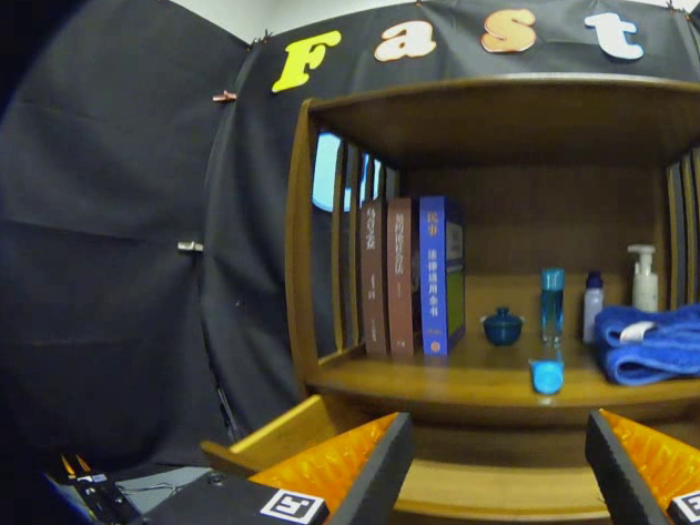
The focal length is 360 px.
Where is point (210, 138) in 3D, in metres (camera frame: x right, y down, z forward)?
(-0.641, -0.563, 1.368)

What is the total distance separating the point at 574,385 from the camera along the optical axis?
31.5cm

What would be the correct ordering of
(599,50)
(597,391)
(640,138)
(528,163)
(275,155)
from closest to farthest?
1. (597,391)
2. (640,138)
3. (528,163)
4. (599,50)
5. (275,155)

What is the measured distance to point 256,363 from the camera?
1.330 metres

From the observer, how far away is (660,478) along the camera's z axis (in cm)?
5.6

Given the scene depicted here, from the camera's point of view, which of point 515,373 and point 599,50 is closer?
point 515,373

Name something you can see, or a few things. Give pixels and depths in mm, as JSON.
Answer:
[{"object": "countertop", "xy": [494, 381], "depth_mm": 373}, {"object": "drawer", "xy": [494, 485], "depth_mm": 292}]

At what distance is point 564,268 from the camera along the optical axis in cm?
57.0

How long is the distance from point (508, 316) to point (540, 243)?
0.180 meters

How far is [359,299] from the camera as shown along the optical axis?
559 millimetres

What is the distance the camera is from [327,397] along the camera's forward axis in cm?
41.0

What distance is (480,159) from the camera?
597 mm

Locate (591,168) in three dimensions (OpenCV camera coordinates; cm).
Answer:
(43.4, -21.5, 54.9)

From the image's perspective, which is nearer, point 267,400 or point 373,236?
point 373,236

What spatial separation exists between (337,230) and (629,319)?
0.407 m

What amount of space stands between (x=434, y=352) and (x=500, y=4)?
139.1cm

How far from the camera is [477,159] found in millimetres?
600

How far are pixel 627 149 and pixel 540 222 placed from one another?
0.227m
